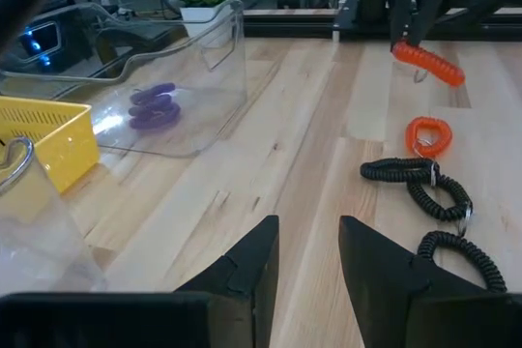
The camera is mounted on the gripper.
> If the robot picked up the orange-red spring keychain at (429, 150), would it need to carry it left or right to reach the purple spring keychain at (155, 111)?
left
> For a robot that picked up the purple spring keychain at (155, 111), which way would it carry it to reach the black coil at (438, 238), left or right in the frame?
right
> Would a robot that picked up the black coil and carried it to the purple spring keychain at (155, 111) need to move it farther from the camera or closer to the camera?
farther
> To be placed on the orange-red spring keychain at (429, 150), does the black coil have to go down or up in the frame?
up
> quick one: in the image, would the black coil go down or up to get to the purple spring keychain at (155, 111)?
up
